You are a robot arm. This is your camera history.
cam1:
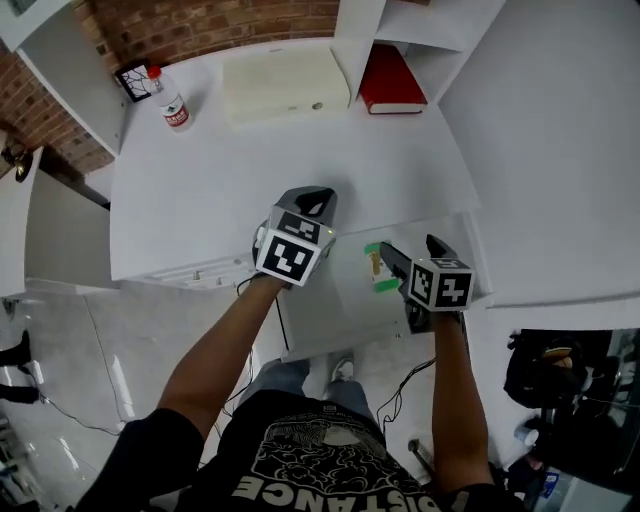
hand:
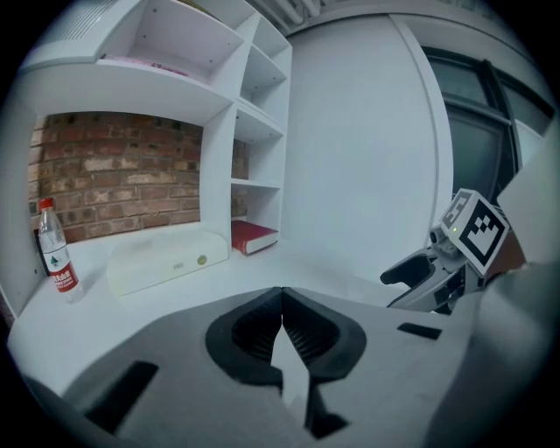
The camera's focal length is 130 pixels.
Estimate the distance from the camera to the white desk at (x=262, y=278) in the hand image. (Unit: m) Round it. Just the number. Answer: 0.33
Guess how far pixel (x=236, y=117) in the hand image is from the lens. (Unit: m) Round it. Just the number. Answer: 0.39
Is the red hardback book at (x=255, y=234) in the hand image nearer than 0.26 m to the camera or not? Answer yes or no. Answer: No
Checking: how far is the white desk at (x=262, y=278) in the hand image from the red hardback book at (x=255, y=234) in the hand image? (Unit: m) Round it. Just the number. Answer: 0.20
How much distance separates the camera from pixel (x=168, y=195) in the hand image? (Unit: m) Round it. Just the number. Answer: 0.47
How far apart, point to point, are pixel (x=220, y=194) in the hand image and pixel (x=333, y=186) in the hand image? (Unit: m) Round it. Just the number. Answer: 0.65
